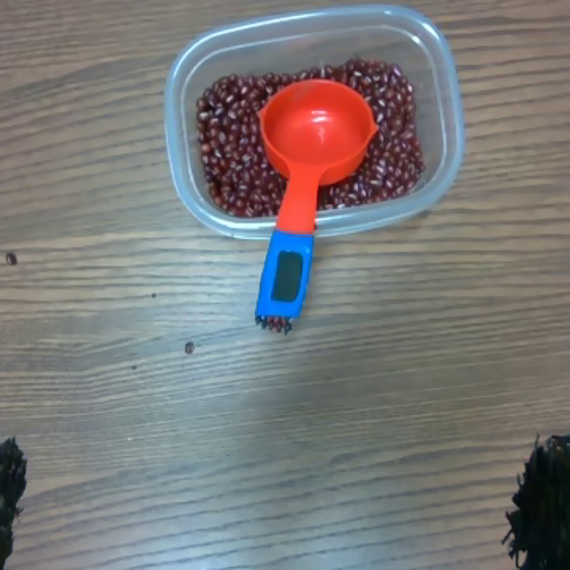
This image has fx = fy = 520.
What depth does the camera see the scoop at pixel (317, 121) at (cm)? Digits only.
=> 31.4
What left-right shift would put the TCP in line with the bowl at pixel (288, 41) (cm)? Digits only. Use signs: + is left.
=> -0.6
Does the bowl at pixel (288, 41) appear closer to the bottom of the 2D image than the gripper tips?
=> no
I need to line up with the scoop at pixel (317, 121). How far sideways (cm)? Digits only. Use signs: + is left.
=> -2.4
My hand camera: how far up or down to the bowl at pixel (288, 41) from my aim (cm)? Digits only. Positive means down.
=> -7.5
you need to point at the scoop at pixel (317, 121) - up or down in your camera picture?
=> up
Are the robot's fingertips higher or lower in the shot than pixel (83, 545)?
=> higher
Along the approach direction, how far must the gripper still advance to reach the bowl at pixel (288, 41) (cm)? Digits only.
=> 24.8
